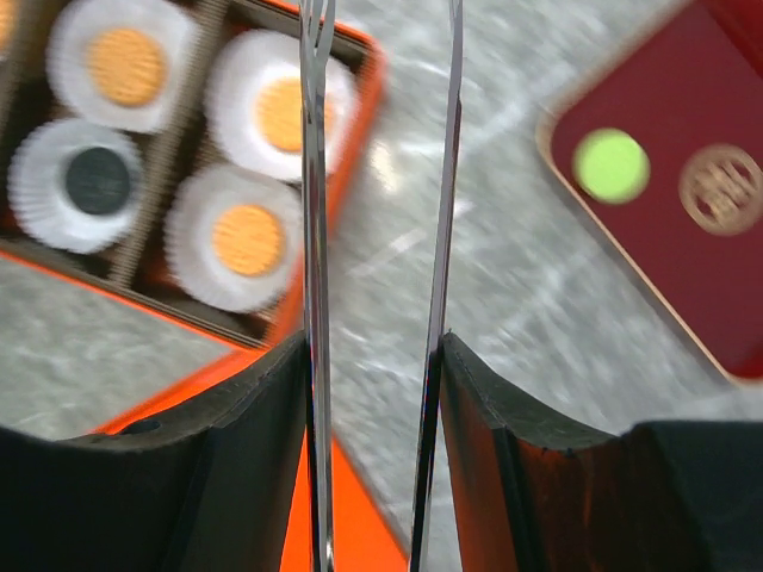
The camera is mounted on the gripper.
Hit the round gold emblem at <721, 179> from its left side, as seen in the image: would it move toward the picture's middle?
no
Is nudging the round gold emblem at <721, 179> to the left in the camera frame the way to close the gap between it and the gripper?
yes
